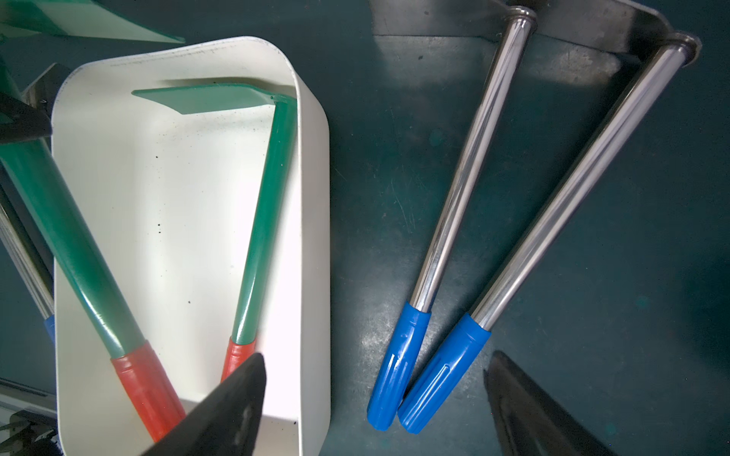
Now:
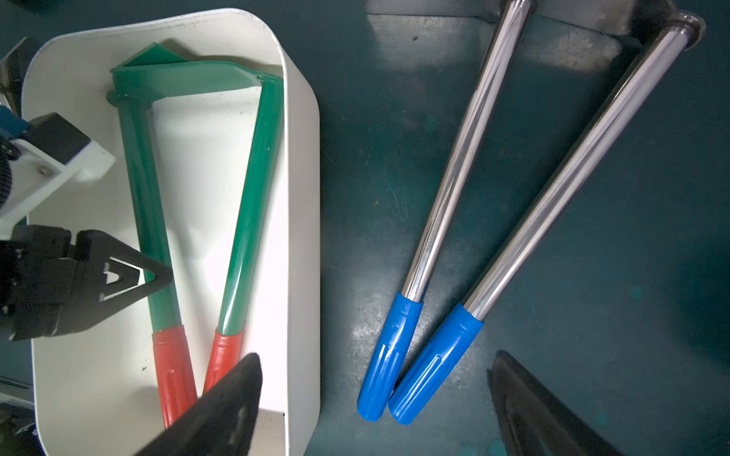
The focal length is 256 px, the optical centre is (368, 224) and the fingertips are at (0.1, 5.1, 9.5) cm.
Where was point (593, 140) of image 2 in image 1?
[595, 154]
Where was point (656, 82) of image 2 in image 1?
[655, 98]
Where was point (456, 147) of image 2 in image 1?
[461, 161]
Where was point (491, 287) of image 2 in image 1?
[497, 297]
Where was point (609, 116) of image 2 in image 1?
[610, 131]
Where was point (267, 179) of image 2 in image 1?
[280, 193]
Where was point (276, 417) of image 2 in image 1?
[287, 425]
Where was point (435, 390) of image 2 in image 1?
[444, 399]
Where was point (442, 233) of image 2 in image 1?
[449, 244]
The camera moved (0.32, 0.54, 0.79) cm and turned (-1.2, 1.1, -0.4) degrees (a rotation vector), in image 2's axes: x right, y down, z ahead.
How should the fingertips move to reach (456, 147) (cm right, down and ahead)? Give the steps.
In image 1: (461, 161)
Lens distortion: small
With the camera's turn undone = (461, 161) rotated by (1.2, -1.1, 0.4) degrees = (456, 156)
Shift in y = 156 − 147 = 9 px, too small to triangulate
Depth by eye ≈ 21.0 cm
Right of the camera ≈ 7.2 cm
Down from the camera ≈ -5.9 cm
From the fingertips = (right, down, depth) − fingertips = (7.2, -5.9, 21.0) − (0.1, 5.1, 9.5) = (7.1, -11.0, 11.5) cm
Between the fingers? no
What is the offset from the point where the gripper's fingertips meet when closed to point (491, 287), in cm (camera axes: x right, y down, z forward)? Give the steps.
In image 1: (497, 297)
Lens distortion: small
With the camera's turn undone = (497, 297) rotated by (1.2, -1.1, 0.4) degrees = (490, 291)
Shift in y = 291 − 287 = 4 px, too small to triangulate
Depth by eye ≈ 21.1 cm
Right of the camera ≈ 10.1 cm
Down from the camera ≈ 4.8 cm
From the fingertips = (right, down, depth) − fingertips = (10.1, 4.8, 21.1) − (0.1, 5.1, 9.5) = (10.0, -0.3, 11.6) cm
Between the fingers? no
